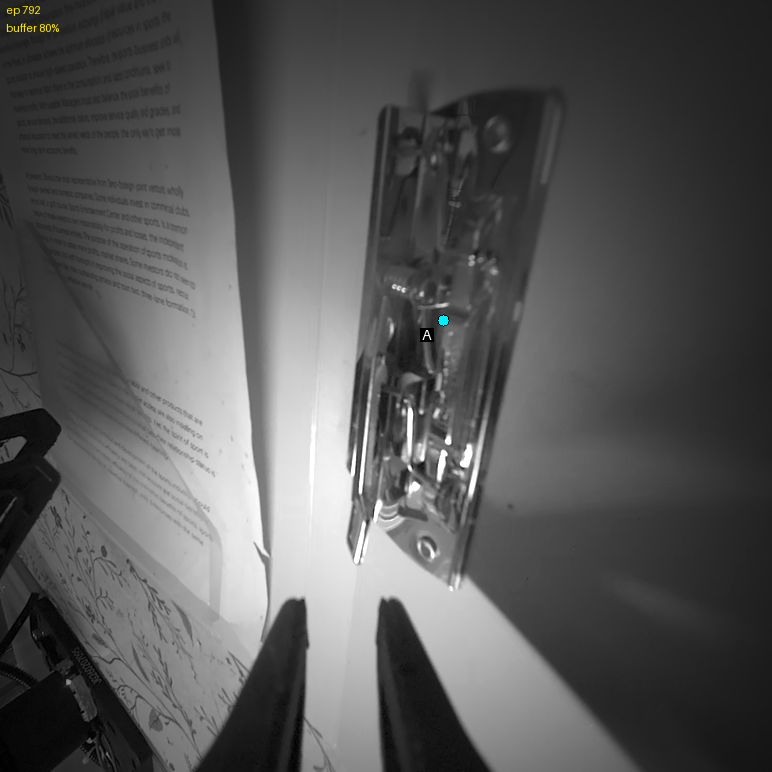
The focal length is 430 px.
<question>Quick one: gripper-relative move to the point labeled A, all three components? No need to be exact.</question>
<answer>2 centimeters right, 6 centimeters up and 3 centimeters forward, relative to the hand.</answer>
